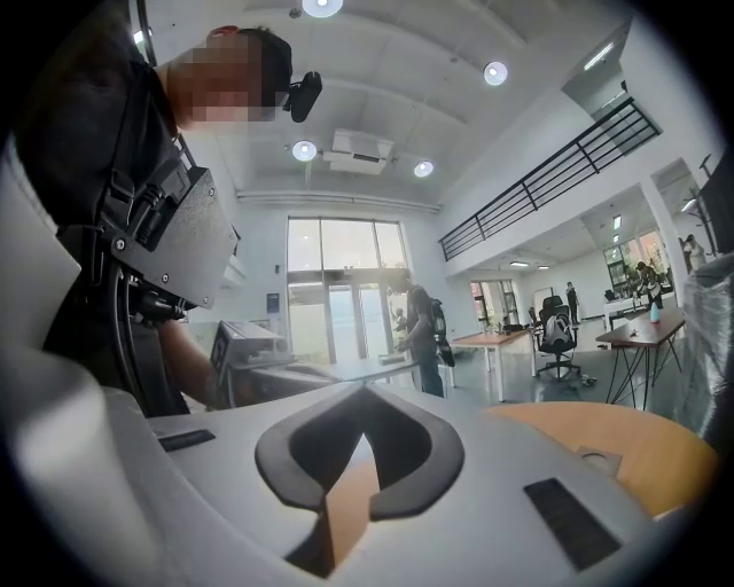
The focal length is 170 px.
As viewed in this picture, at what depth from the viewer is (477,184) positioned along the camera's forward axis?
504.1 centimetres

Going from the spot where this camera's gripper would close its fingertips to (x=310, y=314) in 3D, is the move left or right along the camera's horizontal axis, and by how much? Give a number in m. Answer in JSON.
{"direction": "left", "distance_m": 1.867}

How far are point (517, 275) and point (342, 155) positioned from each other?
10.850m

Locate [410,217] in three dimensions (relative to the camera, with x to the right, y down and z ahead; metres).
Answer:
(1.977, -3.333, 7.298)

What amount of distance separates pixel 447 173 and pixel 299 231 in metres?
6.547

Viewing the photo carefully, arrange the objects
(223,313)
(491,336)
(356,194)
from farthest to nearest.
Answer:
(356,194), (223,313), (491,336)

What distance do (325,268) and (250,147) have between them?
16.577ft

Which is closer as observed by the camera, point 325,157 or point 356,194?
point 325,157

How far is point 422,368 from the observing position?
2144mm

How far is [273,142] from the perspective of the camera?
4222mm

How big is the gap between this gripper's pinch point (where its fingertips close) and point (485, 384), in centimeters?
429.3

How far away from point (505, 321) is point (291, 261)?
6.166 meters

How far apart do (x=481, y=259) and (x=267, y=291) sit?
723.6 cm

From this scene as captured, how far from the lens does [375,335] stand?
6150mm

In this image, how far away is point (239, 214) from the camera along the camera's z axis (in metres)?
5.028

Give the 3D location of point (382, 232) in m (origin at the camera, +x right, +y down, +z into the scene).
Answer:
(0.703, -2.536, 7.165)

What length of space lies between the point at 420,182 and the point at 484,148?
10.160 ft

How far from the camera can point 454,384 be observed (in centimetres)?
329.1

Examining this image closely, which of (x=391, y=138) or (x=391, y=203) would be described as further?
(x=391, y=203)

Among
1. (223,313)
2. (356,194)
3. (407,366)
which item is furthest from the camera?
(356,194)

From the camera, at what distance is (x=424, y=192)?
7449 mm

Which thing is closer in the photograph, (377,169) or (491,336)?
(491,336)

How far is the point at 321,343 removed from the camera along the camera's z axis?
552.4 cm

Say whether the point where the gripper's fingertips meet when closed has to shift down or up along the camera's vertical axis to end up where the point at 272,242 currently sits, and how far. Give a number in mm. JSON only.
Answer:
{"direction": "up", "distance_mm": 1714}

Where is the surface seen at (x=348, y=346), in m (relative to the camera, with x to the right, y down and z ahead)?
(-0.620, 1.918, 5.760)

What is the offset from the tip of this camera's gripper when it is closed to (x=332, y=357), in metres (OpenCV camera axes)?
(-1.131, 2.155, 5.394)

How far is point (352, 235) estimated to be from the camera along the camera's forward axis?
669.5cm
